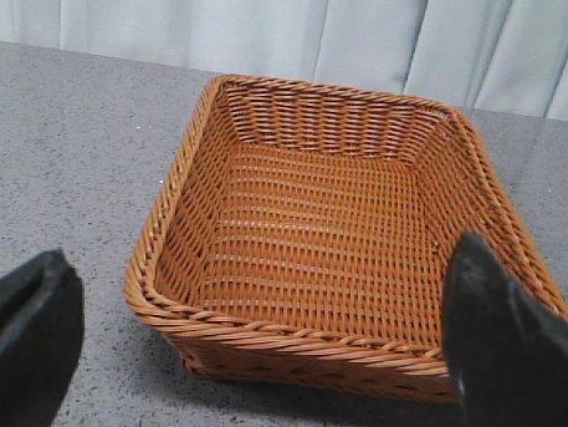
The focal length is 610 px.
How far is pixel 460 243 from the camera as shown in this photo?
0.112m

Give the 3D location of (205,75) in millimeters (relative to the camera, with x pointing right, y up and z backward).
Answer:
(-96, 170, -739)

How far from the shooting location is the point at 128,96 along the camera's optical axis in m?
0.656

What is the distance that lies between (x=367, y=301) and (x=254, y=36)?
0.430m

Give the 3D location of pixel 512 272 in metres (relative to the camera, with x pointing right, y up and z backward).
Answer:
(0.144, -0.036, -0.393)

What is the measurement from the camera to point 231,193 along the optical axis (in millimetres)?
503

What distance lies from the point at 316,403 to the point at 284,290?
0.273 feet

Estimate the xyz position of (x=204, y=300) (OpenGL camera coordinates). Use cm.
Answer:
(-5.0, -5.5, -39.1)

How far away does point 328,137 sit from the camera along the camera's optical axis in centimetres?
58.3

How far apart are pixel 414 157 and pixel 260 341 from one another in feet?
1.099

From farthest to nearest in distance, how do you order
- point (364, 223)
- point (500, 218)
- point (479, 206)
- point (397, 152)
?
1. point (397, 152)
2. point (364, 223)
3. point (479, 206)
4. point (500, 218)

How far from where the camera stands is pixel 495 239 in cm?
42.2

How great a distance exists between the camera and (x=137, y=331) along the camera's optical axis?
14.90 inches

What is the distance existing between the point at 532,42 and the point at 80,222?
57.1 cm

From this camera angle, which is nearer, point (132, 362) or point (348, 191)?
point (132, 362)

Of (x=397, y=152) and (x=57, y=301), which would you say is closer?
(x=57, y=301)

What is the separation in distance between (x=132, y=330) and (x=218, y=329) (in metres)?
0.104

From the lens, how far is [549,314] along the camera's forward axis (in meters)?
0.088

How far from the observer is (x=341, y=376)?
333 mm

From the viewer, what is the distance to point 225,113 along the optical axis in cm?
55.5

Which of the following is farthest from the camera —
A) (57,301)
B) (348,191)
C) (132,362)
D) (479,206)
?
(348,191)

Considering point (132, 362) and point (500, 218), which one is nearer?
point (132, 362)

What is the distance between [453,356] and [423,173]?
0.466 meters
